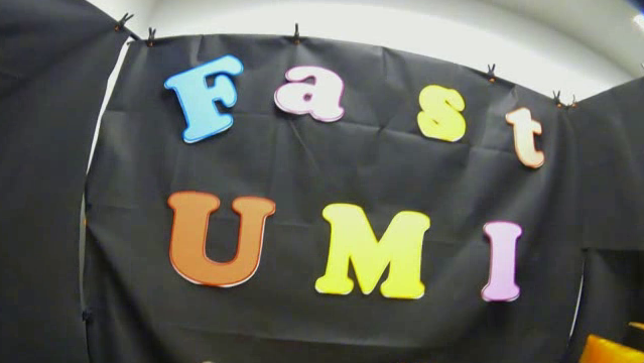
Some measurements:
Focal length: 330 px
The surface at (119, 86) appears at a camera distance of 932mm.
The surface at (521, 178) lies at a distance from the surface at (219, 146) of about 1036mm.
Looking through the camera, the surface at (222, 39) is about 1049mm away.
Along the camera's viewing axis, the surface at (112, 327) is 726mm out.
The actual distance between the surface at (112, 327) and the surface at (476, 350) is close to 1171mm.
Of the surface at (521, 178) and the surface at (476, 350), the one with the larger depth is the surface at (521, 178).
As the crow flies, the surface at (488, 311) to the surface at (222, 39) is 1389mm.
